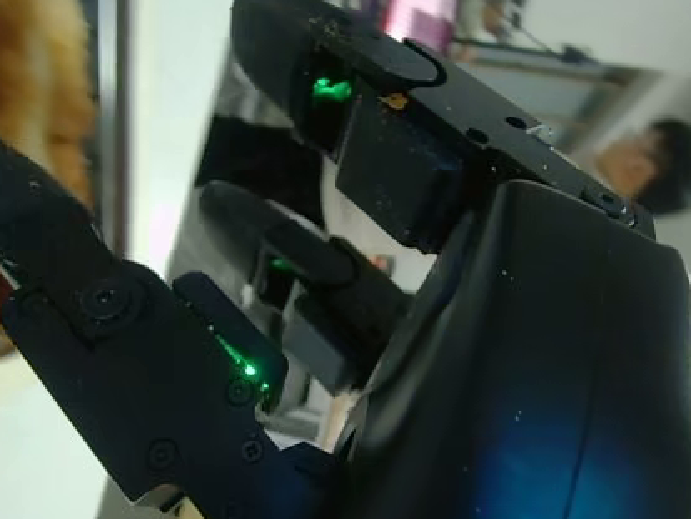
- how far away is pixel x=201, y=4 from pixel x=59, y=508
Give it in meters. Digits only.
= 0.550
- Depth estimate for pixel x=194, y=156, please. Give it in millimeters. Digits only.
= 620
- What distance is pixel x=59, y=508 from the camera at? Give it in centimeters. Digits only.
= 48.0
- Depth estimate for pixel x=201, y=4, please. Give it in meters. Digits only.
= 0.571
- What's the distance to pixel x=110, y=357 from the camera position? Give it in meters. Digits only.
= 0.073
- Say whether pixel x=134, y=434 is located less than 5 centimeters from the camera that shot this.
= no
